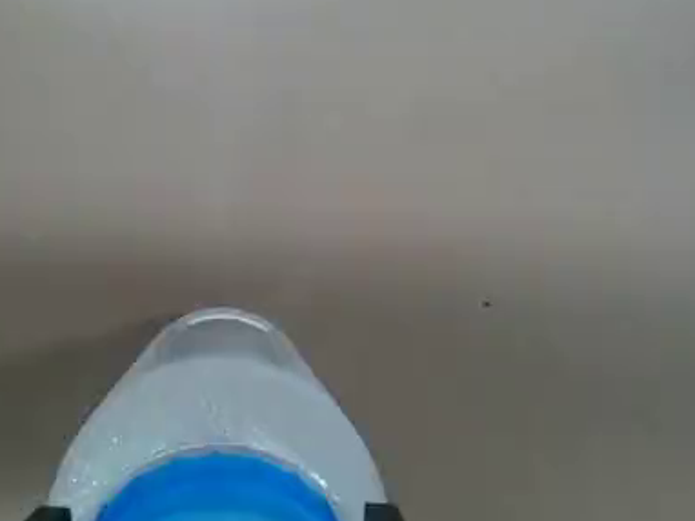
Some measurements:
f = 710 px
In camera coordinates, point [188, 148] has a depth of 37.5 cm.
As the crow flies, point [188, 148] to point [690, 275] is 28.6 cm.
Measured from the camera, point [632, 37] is 39.1 cm away.
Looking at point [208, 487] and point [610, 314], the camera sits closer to point [208, 487].
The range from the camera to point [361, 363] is 40.7 cm.
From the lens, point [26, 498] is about 40.0 cm away.
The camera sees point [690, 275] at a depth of 41.9 cm.
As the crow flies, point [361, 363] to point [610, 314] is 14.3 cm.
